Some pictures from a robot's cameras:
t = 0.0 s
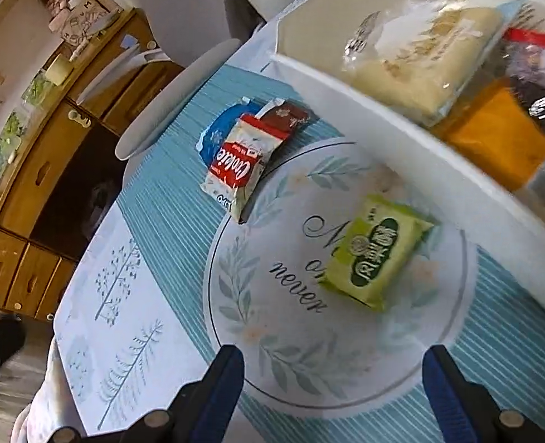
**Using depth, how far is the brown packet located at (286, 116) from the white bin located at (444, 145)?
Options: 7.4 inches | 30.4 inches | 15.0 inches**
7.4 inches

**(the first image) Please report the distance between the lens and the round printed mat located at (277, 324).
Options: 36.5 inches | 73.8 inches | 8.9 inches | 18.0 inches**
8.9 inches

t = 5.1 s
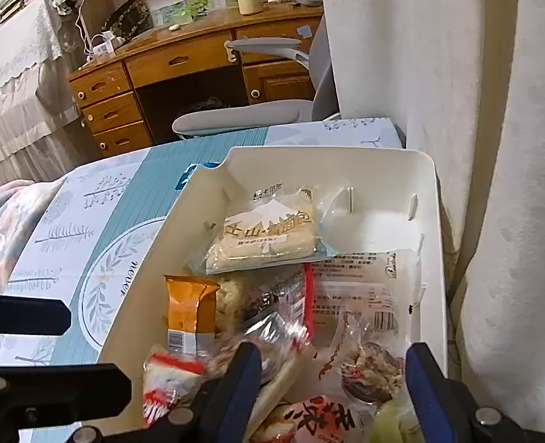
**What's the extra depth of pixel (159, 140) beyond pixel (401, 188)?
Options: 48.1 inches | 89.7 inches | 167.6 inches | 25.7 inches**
48.1 inches

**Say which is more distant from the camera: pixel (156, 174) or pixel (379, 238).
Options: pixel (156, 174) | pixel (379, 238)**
pixel (156, 174)

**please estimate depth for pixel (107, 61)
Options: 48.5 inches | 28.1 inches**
48.5 inches

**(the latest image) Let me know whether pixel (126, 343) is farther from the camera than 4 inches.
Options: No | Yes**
Yes

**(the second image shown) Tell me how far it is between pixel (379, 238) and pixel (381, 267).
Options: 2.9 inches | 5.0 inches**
2.9 inches

